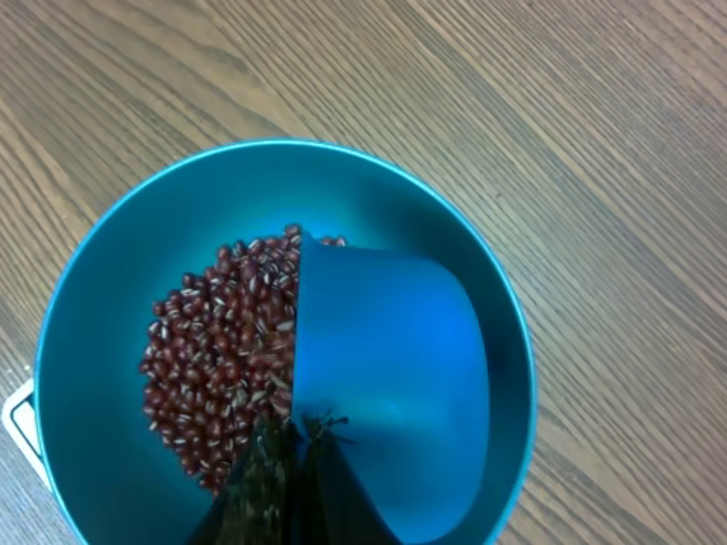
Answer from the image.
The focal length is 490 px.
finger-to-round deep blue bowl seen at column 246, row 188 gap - 12.4 cm.
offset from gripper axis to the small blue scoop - Right: 1.9 cm, up: 0.6 cm.
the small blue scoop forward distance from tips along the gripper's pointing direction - 2.0 cm.
